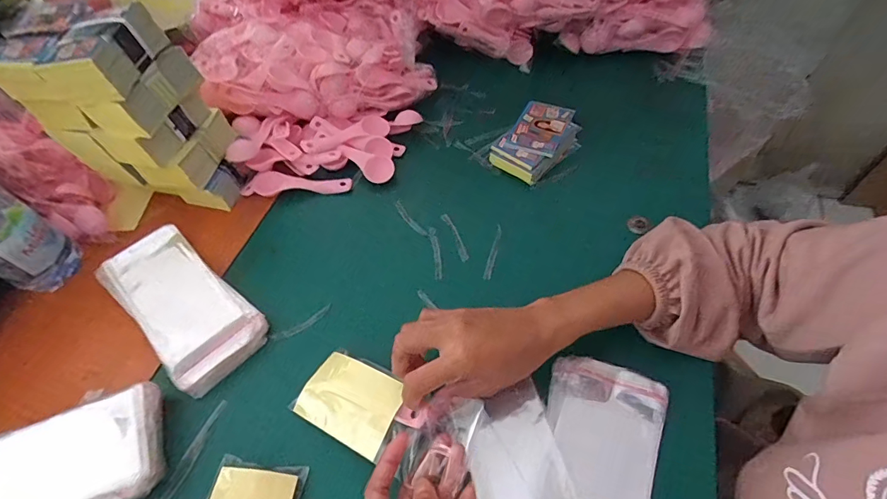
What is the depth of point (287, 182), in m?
0.52
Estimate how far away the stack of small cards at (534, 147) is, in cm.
53.8
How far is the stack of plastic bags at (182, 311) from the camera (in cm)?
44.0
